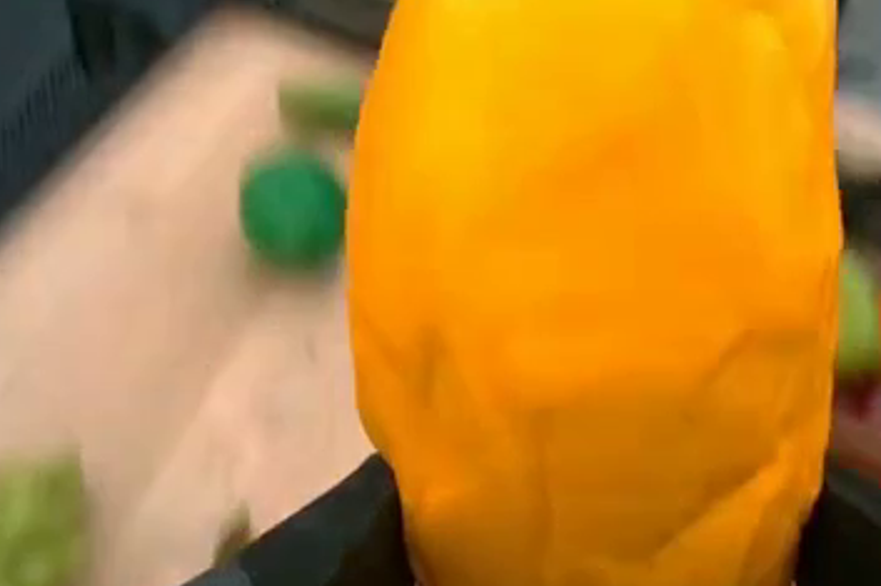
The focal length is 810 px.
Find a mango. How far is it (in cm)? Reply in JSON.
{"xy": [592, 317], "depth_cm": 7.6}
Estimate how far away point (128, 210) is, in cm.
50.9
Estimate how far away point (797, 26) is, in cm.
7.6
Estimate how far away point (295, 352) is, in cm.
48.2
